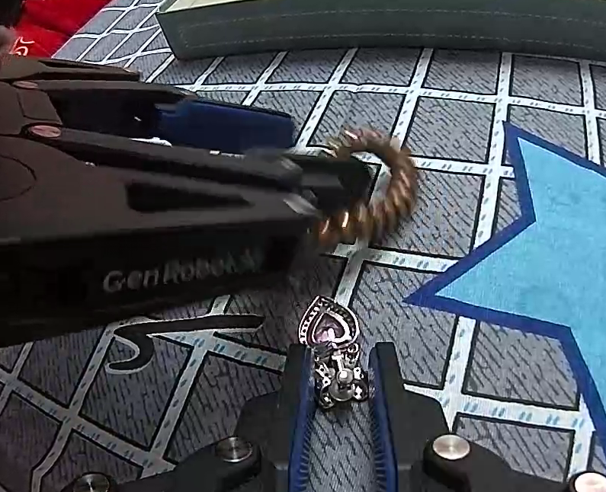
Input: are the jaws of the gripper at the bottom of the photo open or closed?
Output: partly open
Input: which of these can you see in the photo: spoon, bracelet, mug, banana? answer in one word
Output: bracelet
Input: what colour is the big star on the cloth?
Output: light blue with a darker blue edge
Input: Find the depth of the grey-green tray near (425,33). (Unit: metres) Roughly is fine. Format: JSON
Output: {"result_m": 0.20}
